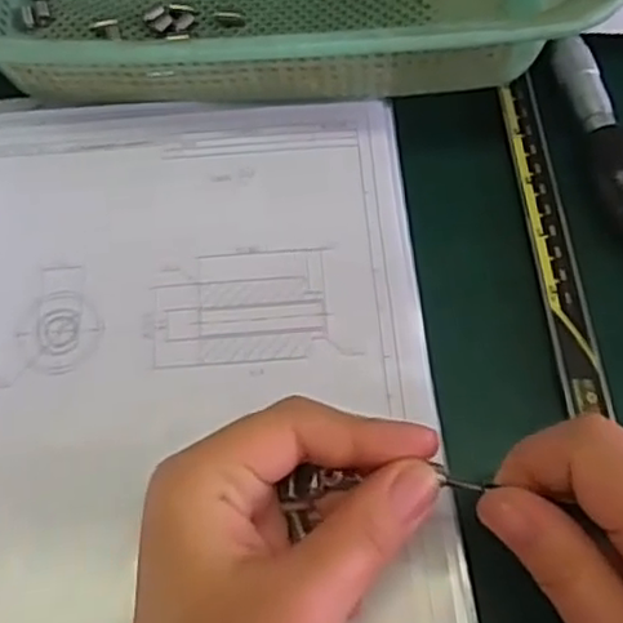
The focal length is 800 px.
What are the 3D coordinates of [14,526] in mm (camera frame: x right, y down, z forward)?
(-103, 73, 286)

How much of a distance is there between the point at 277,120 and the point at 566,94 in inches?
5.16

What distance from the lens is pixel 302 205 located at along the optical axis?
0.327 metres

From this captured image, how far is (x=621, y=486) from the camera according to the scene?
8.76 inches

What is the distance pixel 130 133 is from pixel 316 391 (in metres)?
0.140

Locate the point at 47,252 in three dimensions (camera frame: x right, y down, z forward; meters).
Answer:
(-0.108, -0.025, 0.319)

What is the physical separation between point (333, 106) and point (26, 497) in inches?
7.76

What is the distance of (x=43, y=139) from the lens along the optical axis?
34.0 cm

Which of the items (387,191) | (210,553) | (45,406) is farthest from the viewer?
(387,191)

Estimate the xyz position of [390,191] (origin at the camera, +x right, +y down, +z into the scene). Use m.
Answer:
(0.033, -0.051, 0.331)

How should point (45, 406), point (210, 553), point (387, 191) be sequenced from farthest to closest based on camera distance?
point (387, 191) → point (45, 406) → point (210, 553)

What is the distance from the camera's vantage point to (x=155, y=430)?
298mm

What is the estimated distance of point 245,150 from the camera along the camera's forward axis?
1.101ft

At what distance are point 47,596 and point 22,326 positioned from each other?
9.6 cm

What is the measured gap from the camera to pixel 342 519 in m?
0.224

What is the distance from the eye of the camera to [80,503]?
29.0 centimetres

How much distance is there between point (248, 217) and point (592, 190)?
0.479 feet

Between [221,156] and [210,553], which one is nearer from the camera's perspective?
[210,553]

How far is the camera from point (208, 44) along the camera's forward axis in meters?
0.280

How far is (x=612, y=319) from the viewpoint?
12.71 inches

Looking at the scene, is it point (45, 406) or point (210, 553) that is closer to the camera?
point (210, 553)

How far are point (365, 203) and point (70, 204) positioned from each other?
0.124 meters
